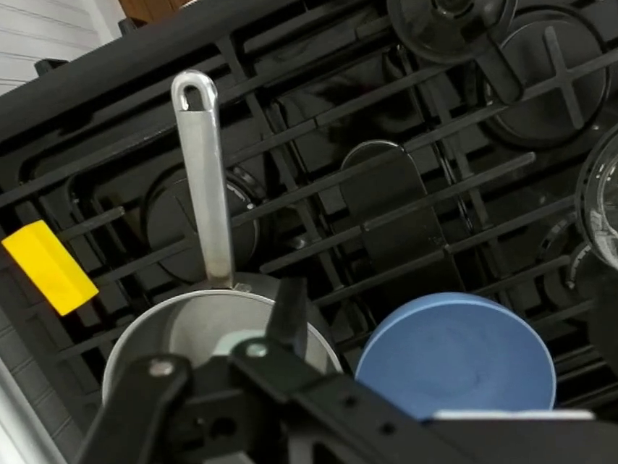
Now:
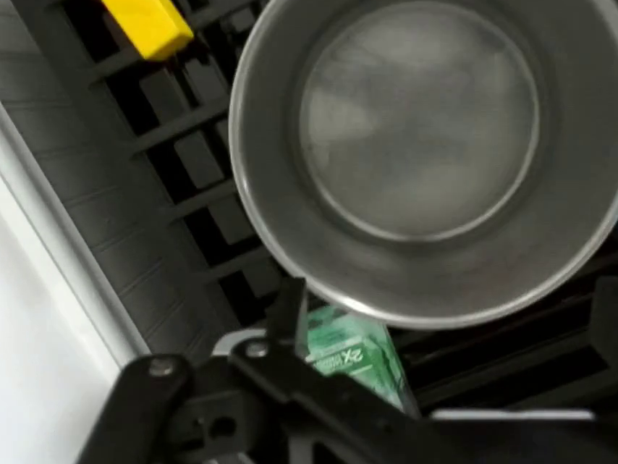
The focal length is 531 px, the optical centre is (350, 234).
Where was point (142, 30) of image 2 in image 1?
[60, 302]
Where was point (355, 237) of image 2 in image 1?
hidden
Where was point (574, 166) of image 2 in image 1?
hidden
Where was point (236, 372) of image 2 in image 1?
on the gripper
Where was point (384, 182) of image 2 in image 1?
hidden
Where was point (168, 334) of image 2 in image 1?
hidden
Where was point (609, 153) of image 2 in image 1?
hidden
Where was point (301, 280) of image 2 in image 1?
on the gripper
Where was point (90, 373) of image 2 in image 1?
out of view
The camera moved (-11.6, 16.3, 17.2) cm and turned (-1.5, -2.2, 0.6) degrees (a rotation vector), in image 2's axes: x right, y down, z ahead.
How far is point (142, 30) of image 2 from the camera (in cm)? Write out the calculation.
Same point in image 1: (60, 302)
Lens distortion: small
Corrected for the turn = (60, 302) rotated by (1.5, 2.2, -0.6) degrees = (87, 290)
Shift in y = 290 - 30 = 260 px
Pixels from centre = 290 - 234 = 56 px
Depth = (focal length * move down - pixels from centre * move ahead) / shift = (531 * 16.3 - 56 * 17.2) / 260 = (8655.3 - 963.2) / 260 = 7692.1 / 260 = 29.6 cm
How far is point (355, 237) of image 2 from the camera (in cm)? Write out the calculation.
Same point in image 1: hidden, so can't triangulate
Depth ~ 33.0 cm
